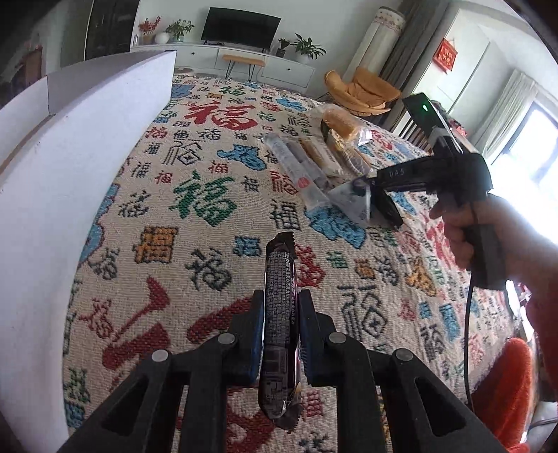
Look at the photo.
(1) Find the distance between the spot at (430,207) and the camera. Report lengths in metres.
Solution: 0.374 m.
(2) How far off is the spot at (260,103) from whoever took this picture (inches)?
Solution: 15.7 in.
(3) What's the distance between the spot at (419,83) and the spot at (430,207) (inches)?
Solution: 95.0 in.
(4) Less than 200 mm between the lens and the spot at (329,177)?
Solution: Nope.
